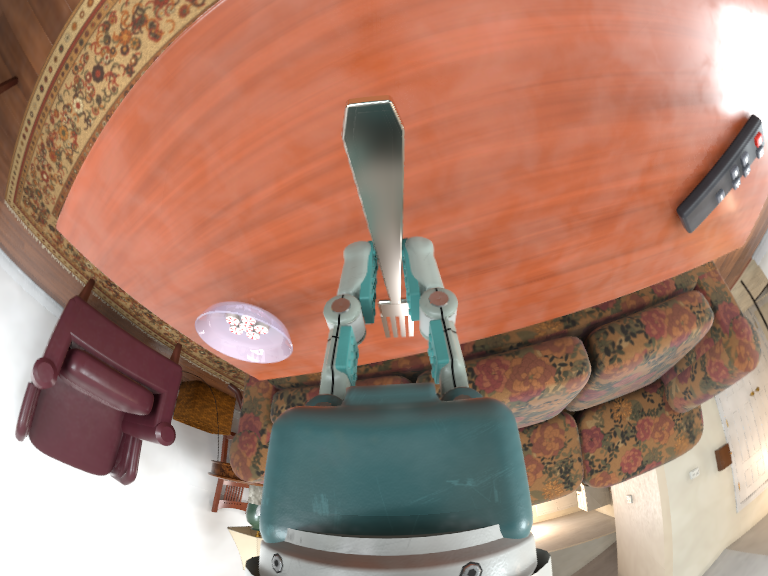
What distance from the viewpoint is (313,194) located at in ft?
0.754

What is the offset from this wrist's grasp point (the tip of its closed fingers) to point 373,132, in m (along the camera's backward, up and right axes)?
(0.047, 0.035, -0.005)

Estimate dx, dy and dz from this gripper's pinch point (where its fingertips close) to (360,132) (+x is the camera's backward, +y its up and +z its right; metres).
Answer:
(0.048, 0.035, -0.009)

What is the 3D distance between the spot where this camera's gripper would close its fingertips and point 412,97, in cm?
13.3

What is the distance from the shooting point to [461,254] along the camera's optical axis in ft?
0.950

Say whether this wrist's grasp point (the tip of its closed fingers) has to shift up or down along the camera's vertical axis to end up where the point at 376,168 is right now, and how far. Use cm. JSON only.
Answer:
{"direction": "up", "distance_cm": 2.9}

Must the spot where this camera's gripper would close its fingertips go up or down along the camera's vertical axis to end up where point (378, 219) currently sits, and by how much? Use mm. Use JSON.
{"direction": "up", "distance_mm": 18}

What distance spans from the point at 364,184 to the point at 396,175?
1.1 centimetres

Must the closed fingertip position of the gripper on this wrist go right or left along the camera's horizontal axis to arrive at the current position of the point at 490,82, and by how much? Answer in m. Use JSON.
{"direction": "right", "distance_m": 0.071}

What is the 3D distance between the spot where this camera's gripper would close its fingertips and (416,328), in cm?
29.1

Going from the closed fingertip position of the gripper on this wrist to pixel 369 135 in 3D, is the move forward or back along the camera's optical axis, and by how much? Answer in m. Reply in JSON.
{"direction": "back", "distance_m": 0.047}

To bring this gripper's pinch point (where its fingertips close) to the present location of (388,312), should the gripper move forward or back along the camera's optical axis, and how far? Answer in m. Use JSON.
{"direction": "forward", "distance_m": 0.061}

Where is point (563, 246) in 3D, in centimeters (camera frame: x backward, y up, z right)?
(-28.0, 4.6, 20.0)

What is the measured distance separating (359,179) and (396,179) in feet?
0.039

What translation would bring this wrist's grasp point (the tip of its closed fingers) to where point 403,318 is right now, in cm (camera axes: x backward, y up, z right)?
(-7.1, -2.8, 1.0)

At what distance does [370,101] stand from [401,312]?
0.134 metres

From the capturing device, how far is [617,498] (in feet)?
7.244

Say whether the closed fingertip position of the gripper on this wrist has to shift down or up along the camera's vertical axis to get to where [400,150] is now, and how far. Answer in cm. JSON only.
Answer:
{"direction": "up", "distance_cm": 3.3}

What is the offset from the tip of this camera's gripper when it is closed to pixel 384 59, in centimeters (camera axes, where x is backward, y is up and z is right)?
(-2.7, 14.0, -0.2)

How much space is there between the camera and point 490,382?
0.738m
